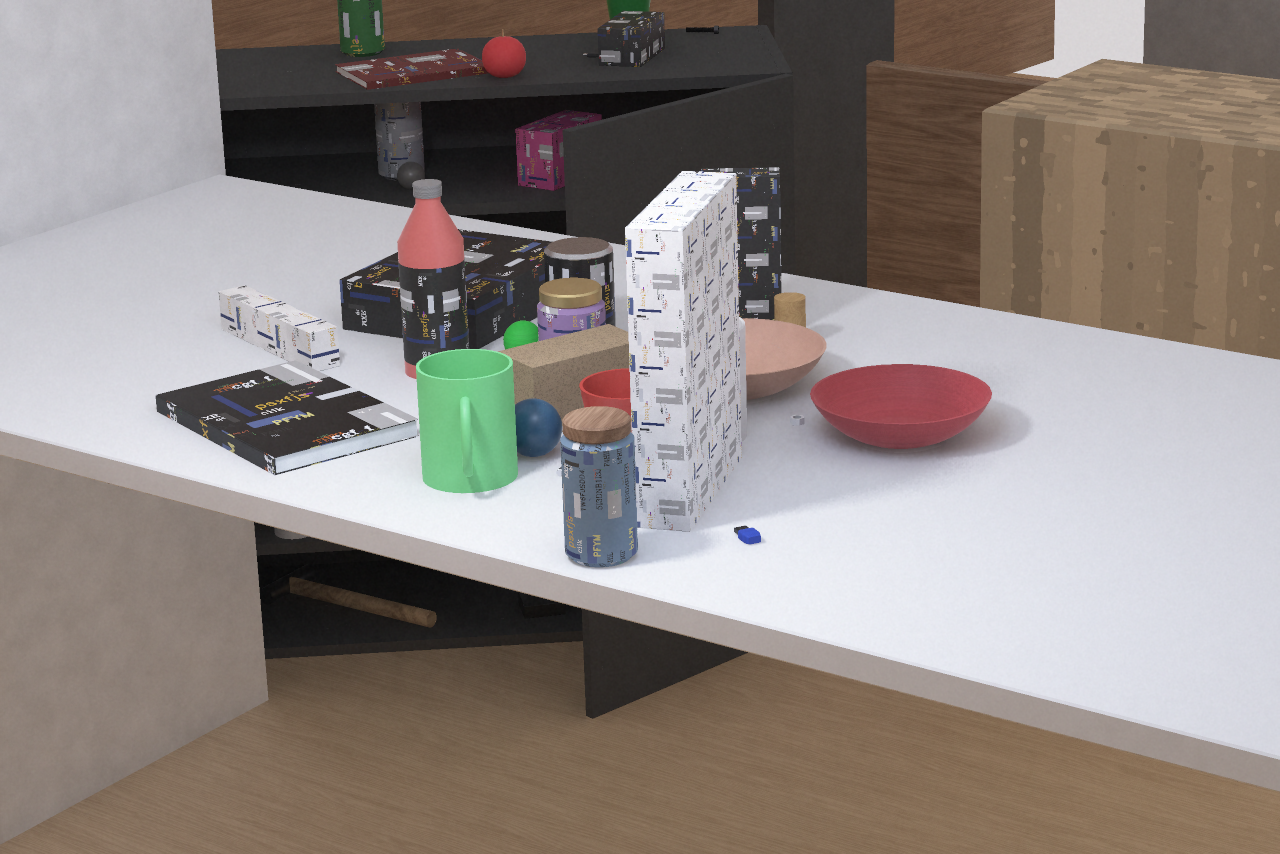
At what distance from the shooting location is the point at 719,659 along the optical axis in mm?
4173

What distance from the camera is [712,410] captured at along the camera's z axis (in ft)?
8.710

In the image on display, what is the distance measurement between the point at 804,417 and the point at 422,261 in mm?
435

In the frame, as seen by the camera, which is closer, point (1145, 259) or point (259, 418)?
point (259, 418)

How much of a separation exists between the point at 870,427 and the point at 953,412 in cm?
13.8

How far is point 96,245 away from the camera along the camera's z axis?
353.9cm

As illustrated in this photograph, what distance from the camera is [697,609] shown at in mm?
2447

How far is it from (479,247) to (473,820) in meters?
0.861

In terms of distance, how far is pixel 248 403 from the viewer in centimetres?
291.6

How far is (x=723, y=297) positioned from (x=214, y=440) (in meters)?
0.552

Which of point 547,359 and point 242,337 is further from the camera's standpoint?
point 242,337

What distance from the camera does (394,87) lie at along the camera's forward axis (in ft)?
13.098

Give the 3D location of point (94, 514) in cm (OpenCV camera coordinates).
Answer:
(-71.1, 11.4, 376.2)

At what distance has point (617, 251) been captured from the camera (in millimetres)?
3448

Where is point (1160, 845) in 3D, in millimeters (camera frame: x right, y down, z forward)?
(655, 527, 3634)

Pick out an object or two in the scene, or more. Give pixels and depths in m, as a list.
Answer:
- book (286, 417): 2.873 m
- USB stick (748, 534): 2.573 m

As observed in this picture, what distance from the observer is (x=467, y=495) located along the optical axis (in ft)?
8.885

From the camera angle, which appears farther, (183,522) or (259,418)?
(183,522)
